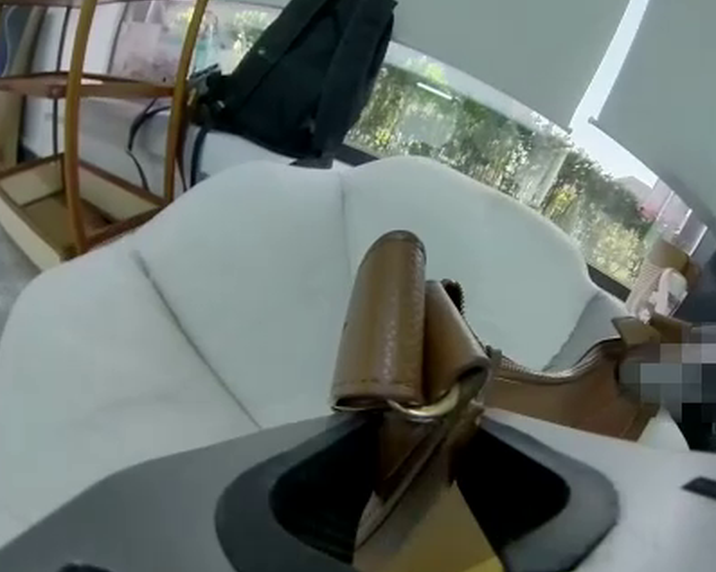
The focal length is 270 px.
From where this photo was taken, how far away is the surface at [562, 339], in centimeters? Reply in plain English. The estimated depth of the surface at [562, 339] from the camera is 37.0 cm.
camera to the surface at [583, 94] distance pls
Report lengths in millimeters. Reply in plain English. Relative to the camera, the surface at [583, 94] sits at a depth of 461 mm.
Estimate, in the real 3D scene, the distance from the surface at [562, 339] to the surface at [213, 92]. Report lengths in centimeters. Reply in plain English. The direct distance between the surface at [562, 339] and the surface at [213, 92] works out to 88.7 cm.
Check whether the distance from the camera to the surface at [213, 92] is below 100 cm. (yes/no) Yes.
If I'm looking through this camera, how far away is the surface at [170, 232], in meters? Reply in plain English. In this image, the depth of the surface at [170, 232] is roughly 0.254 m.
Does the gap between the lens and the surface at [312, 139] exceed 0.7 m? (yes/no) No.
